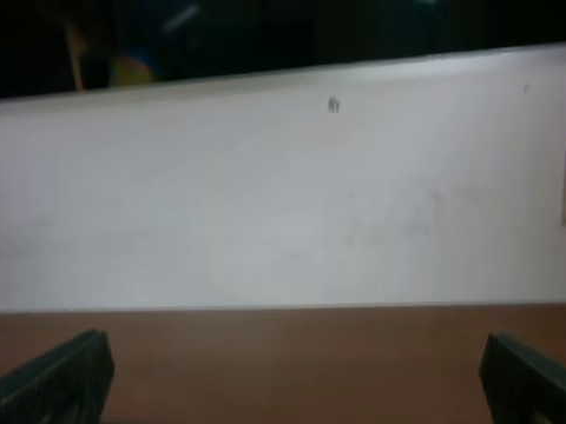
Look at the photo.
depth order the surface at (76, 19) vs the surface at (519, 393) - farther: surface at (76, 19)
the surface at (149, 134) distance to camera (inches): 25.2
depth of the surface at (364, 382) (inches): 18.0
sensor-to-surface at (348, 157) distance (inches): 23.7
